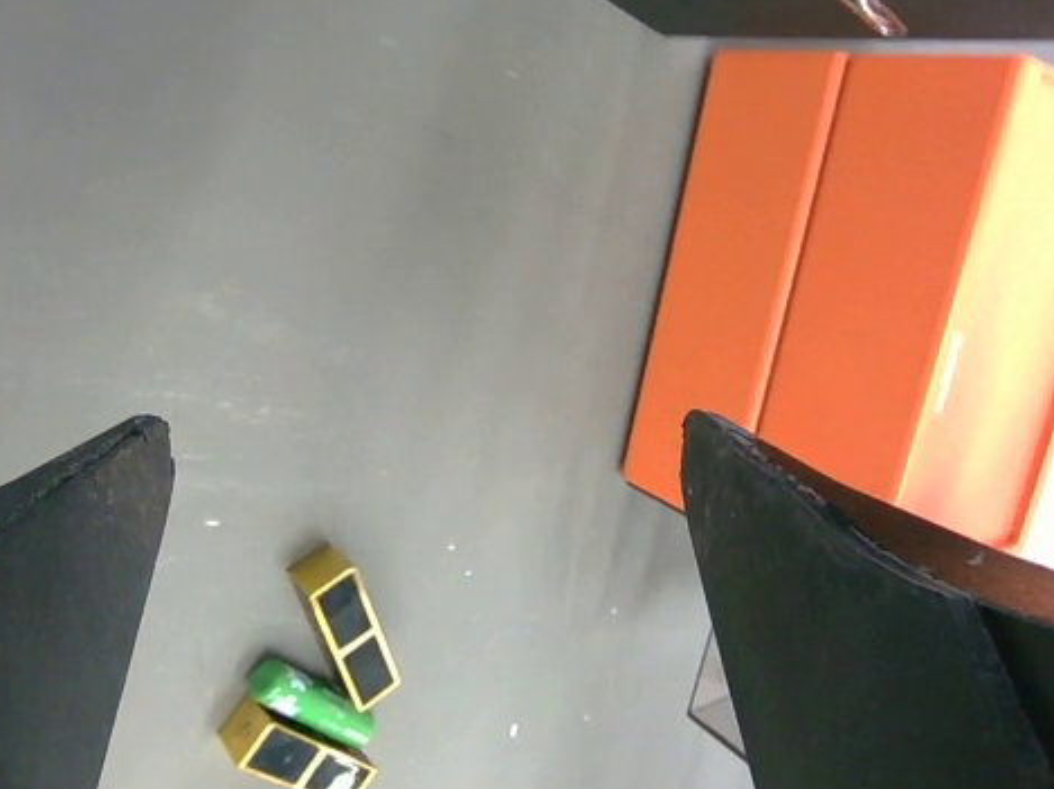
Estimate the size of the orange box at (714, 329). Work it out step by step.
Physical size ≈ 22.7 cm
Edges: (673, 503), (781, 53)
Apparent size = √((781 − 673)² + (503 − 53)²) = 463 px
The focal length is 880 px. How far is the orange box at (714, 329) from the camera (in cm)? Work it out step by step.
Distance = focal length × physical size ÷ apparent size = 880 × 22.7 ÷ 463 = 43.1 cm
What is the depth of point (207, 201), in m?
0.317
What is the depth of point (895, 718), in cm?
7.8
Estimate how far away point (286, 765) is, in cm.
37.6
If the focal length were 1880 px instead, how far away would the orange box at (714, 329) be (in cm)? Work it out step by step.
Distance = focal length × physical size ÷ apparent size = 1880 × 22.7 ÷ 463 = 92.2 cm
